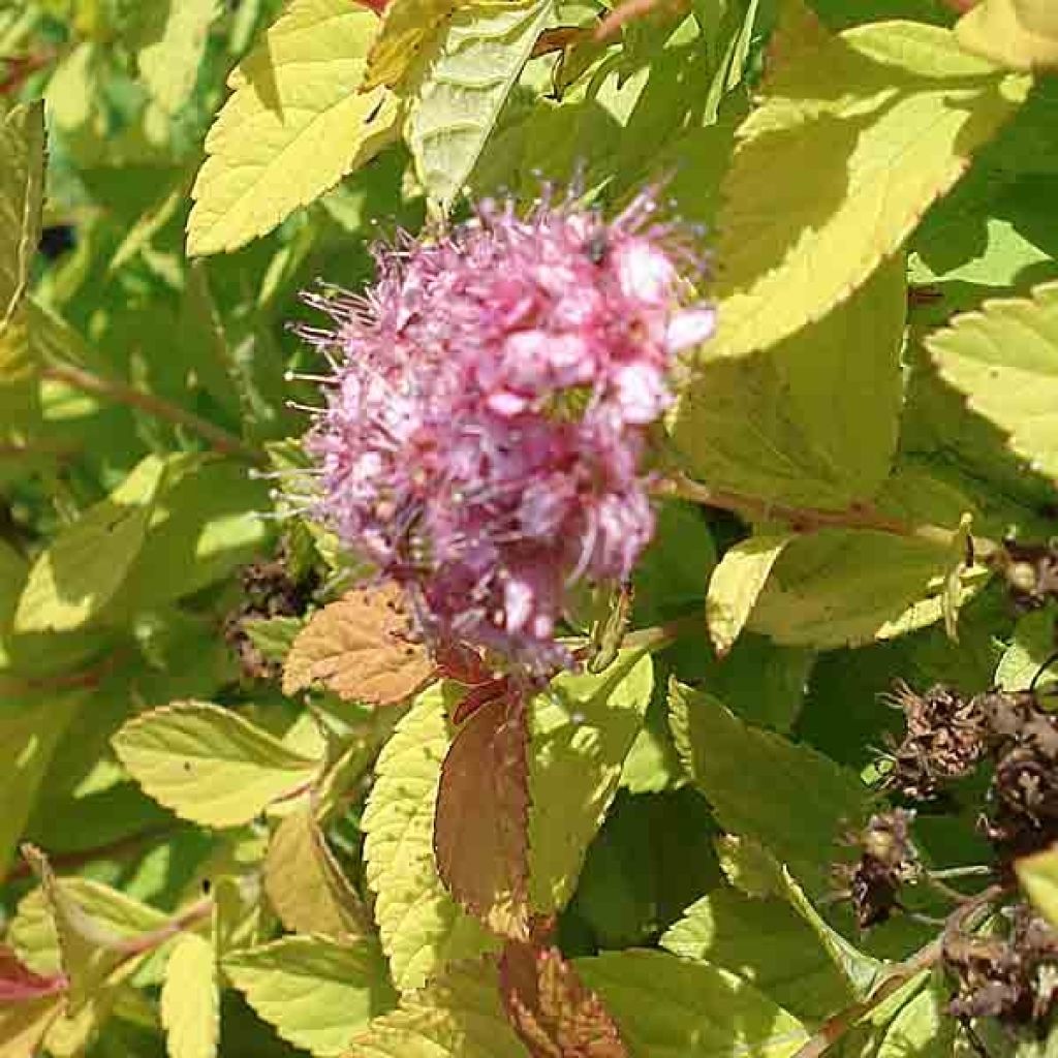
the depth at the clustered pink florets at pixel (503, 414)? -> 23.5 centimetres
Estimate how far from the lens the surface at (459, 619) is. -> 24.6 centimetres
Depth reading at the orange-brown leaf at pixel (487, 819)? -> 27.2 centimetres
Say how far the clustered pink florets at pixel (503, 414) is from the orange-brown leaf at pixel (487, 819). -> 5.3 centimetres
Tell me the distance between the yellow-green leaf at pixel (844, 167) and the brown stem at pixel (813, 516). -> 3.9 centimetres
